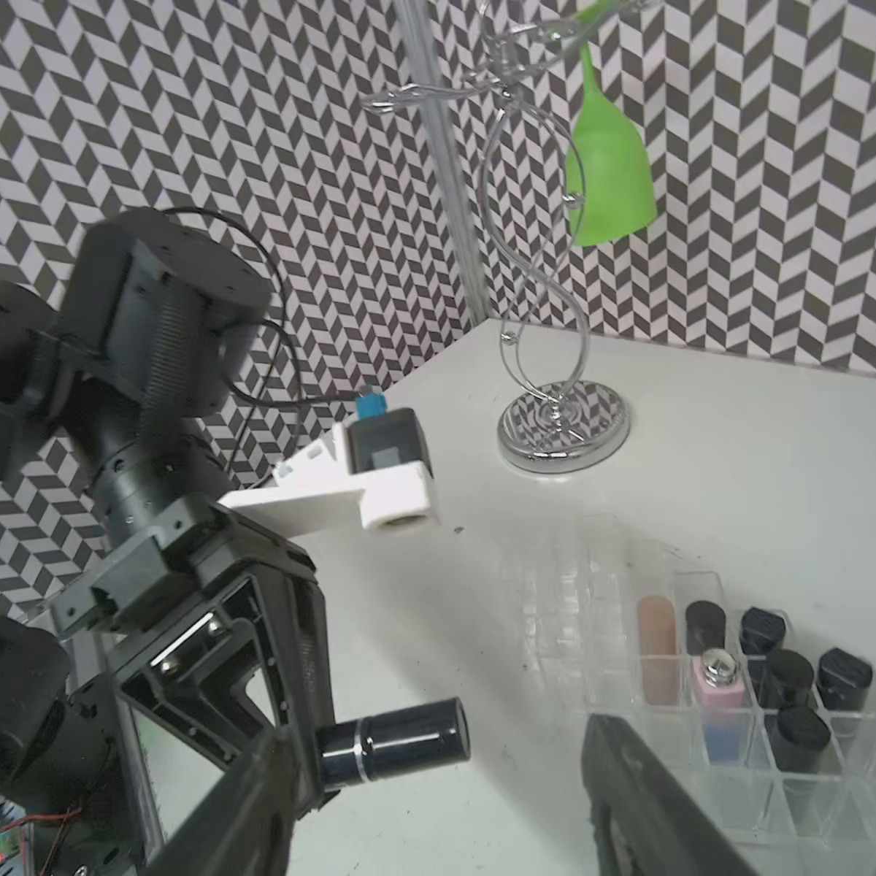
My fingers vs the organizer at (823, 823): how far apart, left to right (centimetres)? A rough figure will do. right: 20 cm
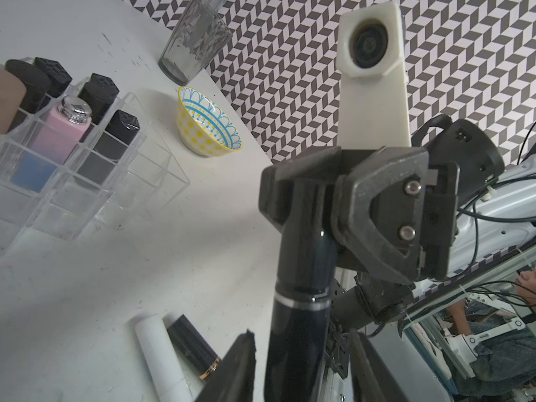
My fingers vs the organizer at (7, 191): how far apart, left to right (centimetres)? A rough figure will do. left: 19 cm
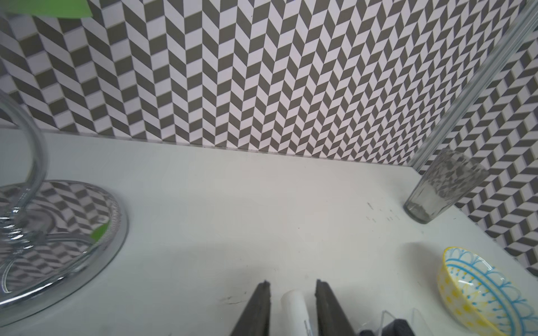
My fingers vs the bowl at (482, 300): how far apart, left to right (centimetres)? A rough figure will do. right: 30 cm
